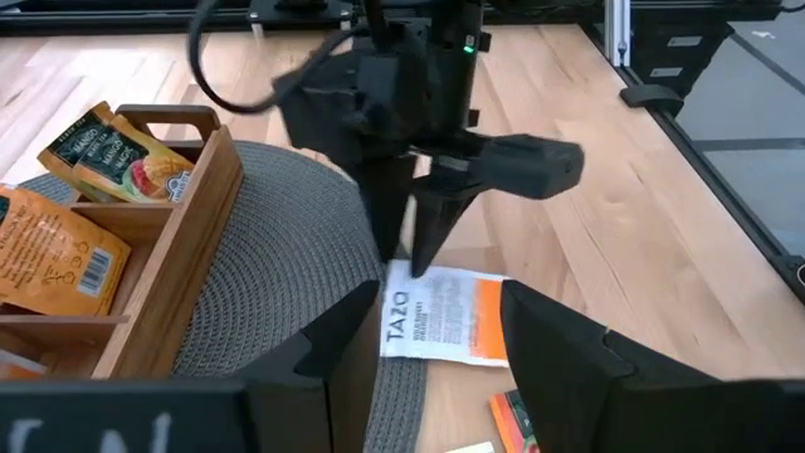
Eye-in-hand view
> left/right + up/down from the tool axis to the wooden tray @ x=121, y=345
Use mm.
Left 145 millimetres and down 61 millimetres.
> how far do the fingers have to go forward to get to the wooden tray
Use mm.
64 millimetres.
